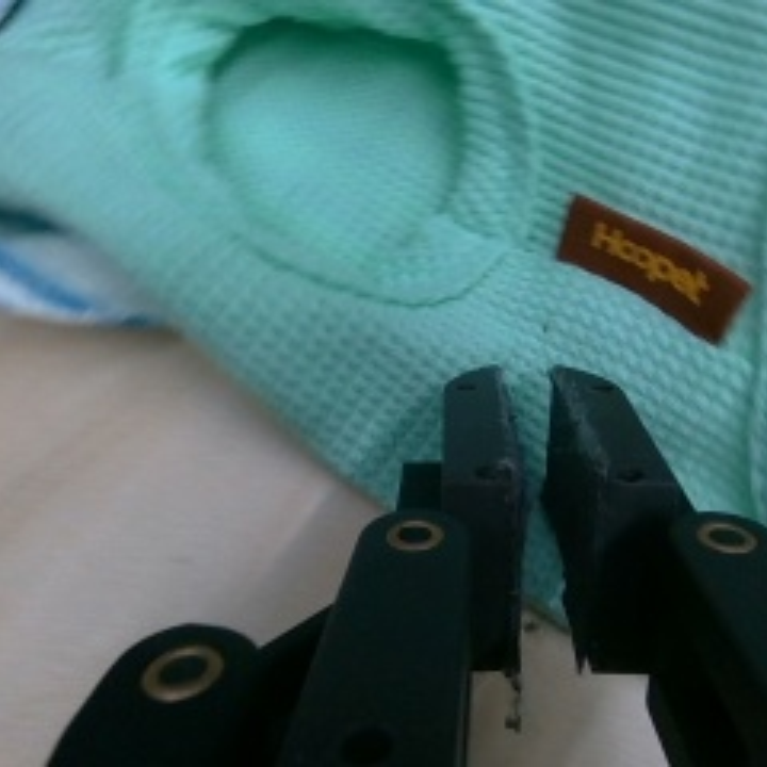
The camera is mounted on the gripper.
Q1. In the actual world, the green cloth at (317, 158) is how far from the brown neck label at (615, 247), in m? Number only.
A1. 0.050

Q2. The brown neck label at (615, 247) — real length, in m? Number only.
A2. 0.029

